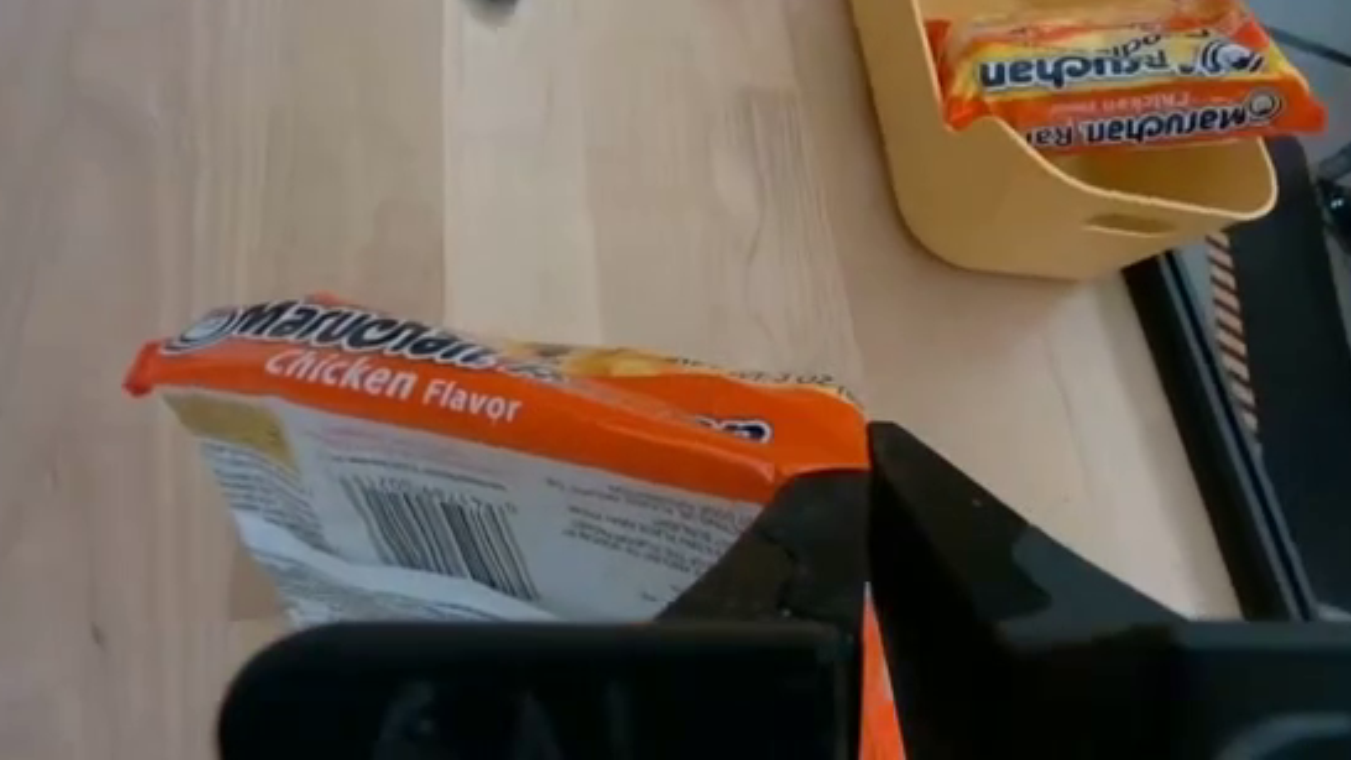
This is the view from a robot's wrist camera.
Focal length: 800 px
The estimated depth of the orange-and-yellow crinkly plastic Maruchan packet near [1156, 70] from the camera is 27 cm.
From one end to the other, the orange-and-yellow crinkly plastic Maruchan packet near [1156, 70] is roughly 11 cm.
